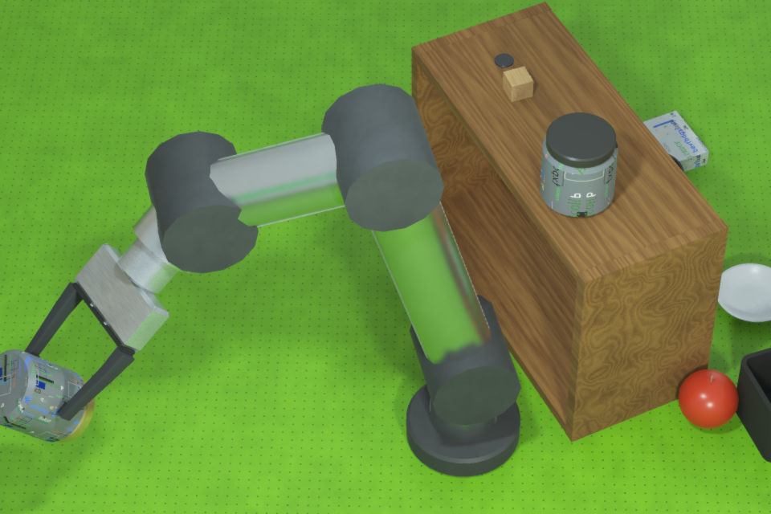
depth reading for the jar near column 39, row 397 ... 2.48 m
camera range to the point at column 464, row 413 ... 2.66 m
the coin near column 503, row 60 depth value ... 2.80 m
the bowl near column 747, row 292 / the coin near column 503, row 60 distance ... 0.46 m
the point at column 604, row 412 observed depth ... 2.76 m
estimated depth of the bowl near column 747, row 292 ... 2.93 m
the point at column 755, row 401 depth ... 2.72 m
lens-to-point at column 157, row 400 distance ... 2.82 m
